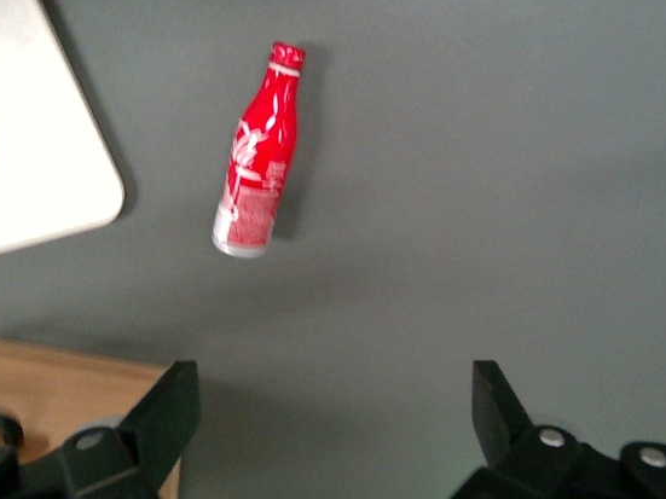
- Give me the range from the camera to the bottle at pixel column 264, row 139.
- around 37.9 centimetres
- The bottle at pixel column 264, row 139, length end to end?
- around 18.5 centimetres
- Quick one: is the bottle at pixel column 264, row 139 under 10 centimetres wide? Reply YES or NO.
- YES
